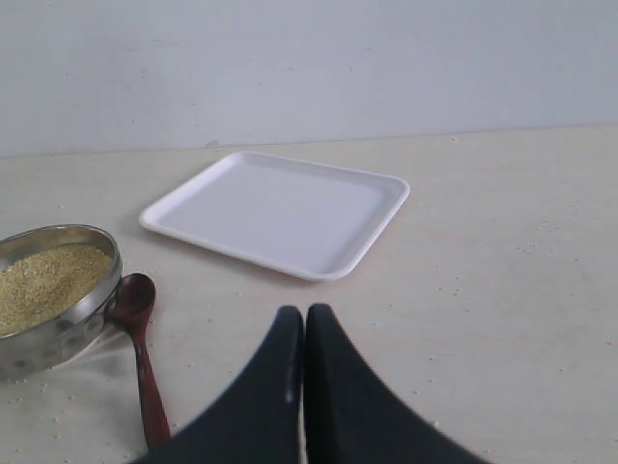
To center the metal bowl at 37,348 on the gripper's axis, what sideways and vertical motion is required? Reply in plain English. For a straight-on approach to the metal bowl at 37,348, shift the end effector 17.9 cm to the left and 12.7 cm down.
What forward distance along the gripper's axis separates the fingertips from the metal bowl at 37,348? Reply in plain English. The fingertips would come level with the metal bowl at 37,348 after a forward move of 17.1 cm.
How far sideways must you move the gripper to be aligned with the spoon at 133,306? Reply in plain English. The lateral move that lines the hand up with the spoon at 133,306 is 14.1 cm to the left.
